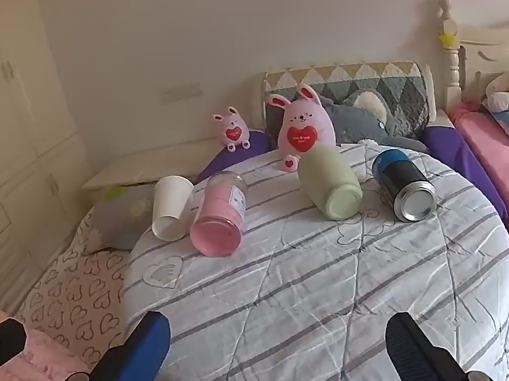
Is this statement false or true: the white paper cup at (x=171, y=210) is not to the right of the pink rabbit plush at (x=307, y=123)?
true
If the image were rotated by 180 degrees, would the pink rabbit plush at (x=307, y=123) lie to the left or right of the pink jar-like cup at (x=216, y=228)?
left
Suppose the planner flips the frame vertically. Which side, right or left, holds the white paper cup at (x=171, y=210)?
left
